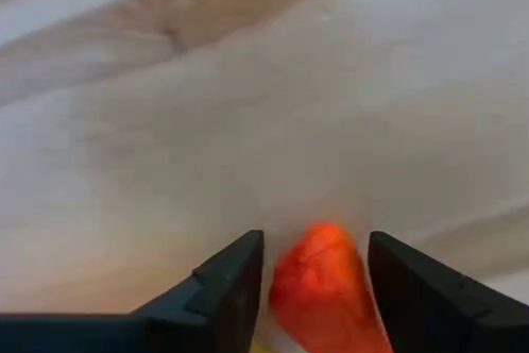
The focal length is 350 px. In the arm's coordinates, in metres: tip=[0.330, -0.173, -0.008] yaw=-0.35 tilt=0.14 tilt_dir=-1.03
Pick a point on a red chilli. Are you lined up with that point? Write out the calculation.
Red chilli: at (319, 302)
Where the gripper would land: (322, 248)
Error right in the picture ≈ -0.003 m
Error up in the picture ≈ -0.006 m
Picture right, in the arm's axes = (cos(yaw), sin(yaw)) = (cos(-0.35), sin(-0.35)) = (0.939, -0.343)
Picture up, in the arm's axes = (-sin(yaw), cos(yaw)) = (0.343, 0.939)
Move = error right × picture right + error up × picture up = -0.003 × (0.939, -0.343) + (-0.006) × (0.343, 0.939) = (-0.005, -0.005) m
Goal = tip + move = (0.330, -0.173) + (-0.005, -0.005) = (0.325, -0.178) m
Length of the move = √((-0.005)² + (-0.005)²) = 0.007 m
Lined up (within 0.02 m)? 0.007 < 0.02, so yes
